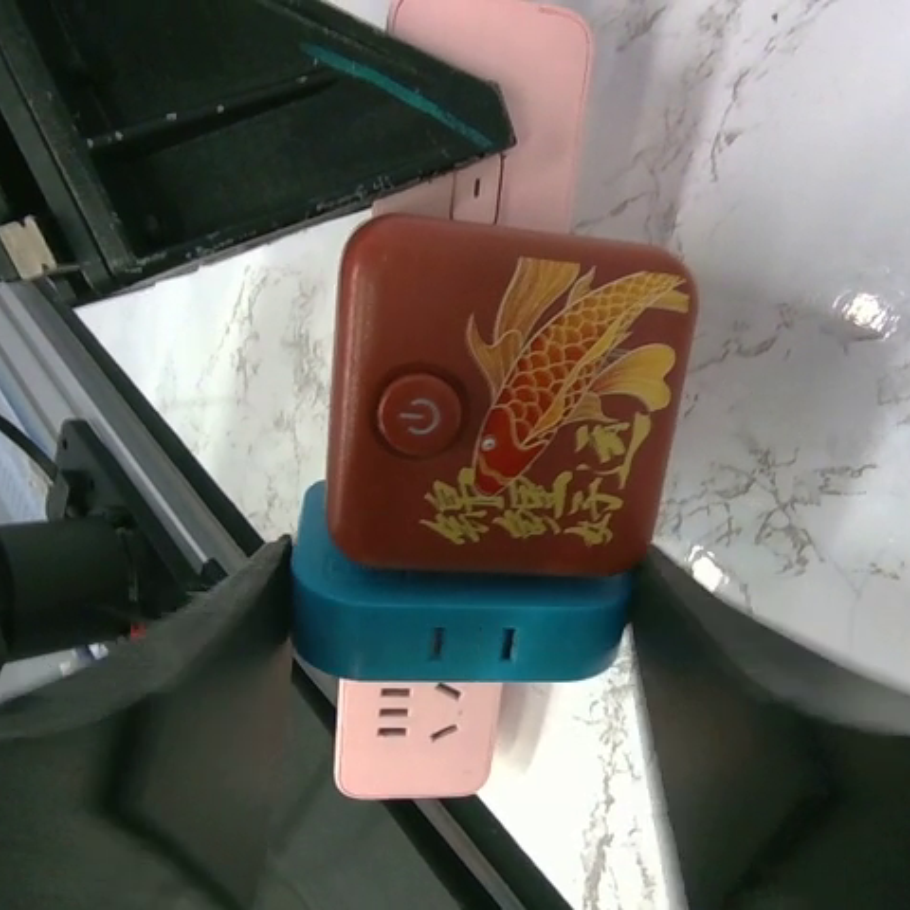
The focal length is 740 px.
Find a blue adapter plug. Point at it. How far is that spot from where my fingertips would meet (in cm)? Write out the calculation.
Where the fingertips would meet: pixel (466, 560), depth: about 14.9 cm
Blue adapter plug: pixel (461, 630), depth: about 12.2 cm
Forward = object depth - fingertip depth = 12.2 - 14.9 = -2.7 cm
Right of the fingertips: about 0.0 cm
Down from the fingertips: about 0.8 cm
Total distance = sqrt(forward^2 + right^2 + down^2) = sqrt((-2.7)^2 + 0.0^2 + 0.8^2) = 2.8 cm
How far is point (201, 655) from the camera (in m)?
0.091
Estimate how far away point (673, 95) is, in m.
0.181
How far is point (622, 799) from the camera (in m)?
0.200
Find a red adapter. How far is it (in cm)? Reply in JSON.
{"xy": [509, 389], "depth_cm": 11.2}
